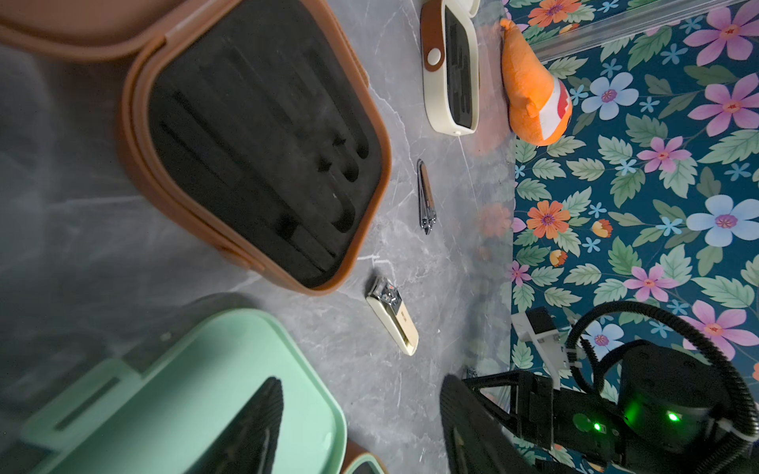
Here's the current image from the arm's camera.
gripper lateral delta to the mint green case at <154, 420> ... left by 2.9in
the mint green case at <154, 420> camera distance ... 3.5in
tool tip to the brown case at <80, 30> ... 4.9in
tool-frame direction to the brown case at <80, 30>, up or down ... up
